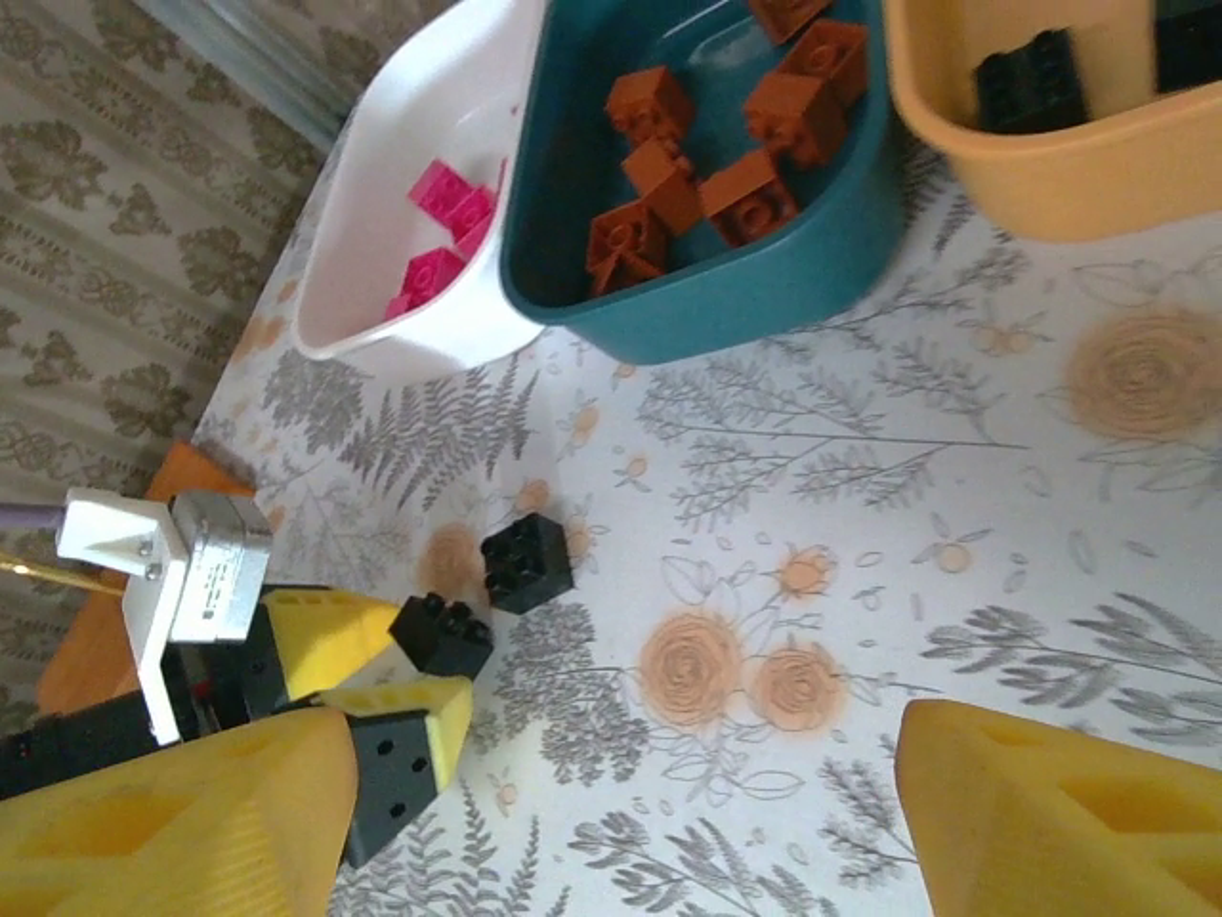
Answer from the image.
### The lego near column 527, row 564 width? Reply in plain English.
I'd estimate 3.7 centimetres.

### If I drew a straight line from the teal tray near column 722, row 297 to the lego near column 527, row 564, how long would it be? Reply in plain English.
About 12.9 centimetres, straight-line.

